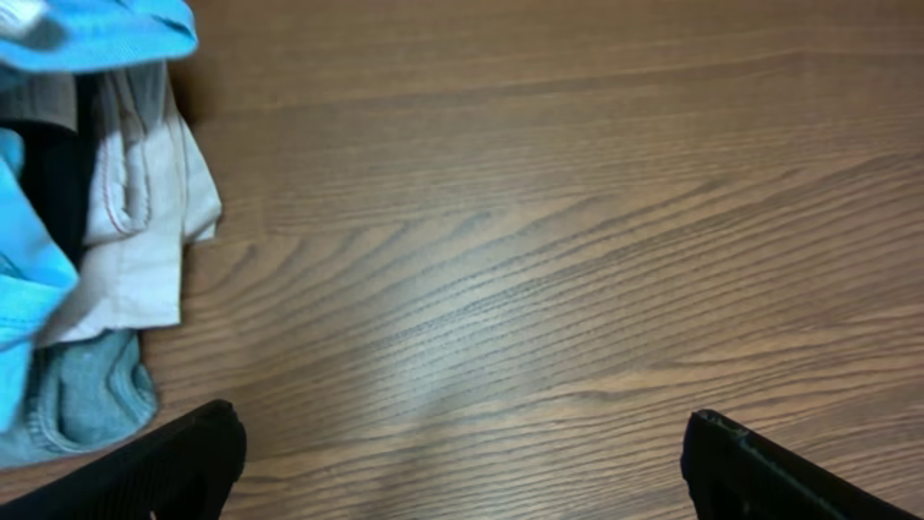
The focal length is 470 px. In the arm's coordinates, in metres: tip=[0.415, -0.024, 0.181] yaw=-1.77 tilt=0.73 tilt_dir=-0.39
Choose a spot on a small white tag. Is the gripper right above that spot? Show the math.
Small white tag: at (39, 101)
Spot straight below the gripper: (406, 399)
Gap right in the image ≈ -0.162 m
Gap up in the image ≈ 0.119 m
Image right, in the arm's axes = (cos(yaw), sin(yaw)) = (cos(-1.77), sin(-1.77)) = (-0.198, -0.980)
Image up, in the arm's axes = (-sin(yaw), cos(yaw)) = (0.980, -0.198)
Move = gap right × image right + gap up × image up = -0.162 × (-0.198, -0.980) + 0.119 × (0.980, -0.198) = (0.149, 0.135) m
Target = tip + move = (0.415, -0.024) + (0.149, 0.135) = (0.564, 0.111) m
Length of the move = √(0.149² + 0.135²) = 0.201 m
Lined up (within 0.02 m)? 0.201 ≥ 0.02, so no
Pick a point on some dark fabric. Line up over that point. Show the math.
Dark fabric: at (55, 178)
Spot straight below the gripper: (406, 399)
Gap right in the image ≈ -0.158 m
Gap up in the image ≈ 0.091 m
Image right, in the arm's axes = (cos(yaw), sin(yaw)) = (cos(-1.77), sin(-1.77)) = (-0.198, -0.980)
Image up, in the arm's axes = (-sin(yaw), cos(yaw)) = (0.980, -0.198)
Move = gap right × image right + gap up × image up = -0.158 × (-0.198, -0.980) + 0.091 × (0.980, -0.198) = (0.120, 0.137) m
Target = tip + move = (0.415, -0.024) + (0.120, 0.137) = (0.535, 0.113) m
Length of the move = √(0.120² + 0.137²) = 0.182 m
Lined up before the move (within 0.02 m)? 0.182 ≥ 0.02, so no
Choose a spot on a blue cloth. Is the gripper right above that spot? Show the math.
Blue cloth: at (36, 269)
Spot straight below the gripper: (406, 399)
Gap right in the image ≈ -0.152 m
Gap up in the image ≈ 0.050 m
Image right, in the arm's axes = (cos(yaw), sin(yaw)) = (cos(-1.77), sin(-1.77)) = (-0.198, -0.980)
Image up, in the arm's axes = (-sin(yaw), cos(yaw)) = (0.980, -0.198)
Move = gap right × image right + gap up × image up = -0.152 × (-0.198, -0.980) + 0.050 × (0.980, -0.198) = (0.079, 0.139) m
Target = tip + move = (0.415, -0.024) + (0.079, 0.139) = (0.494, 0.115) m
Length of the move = √(0.079² + 0.139²) = 0.160 m
Lined up (within 0.02 m)? 0.160 ≥ 0.02, so no
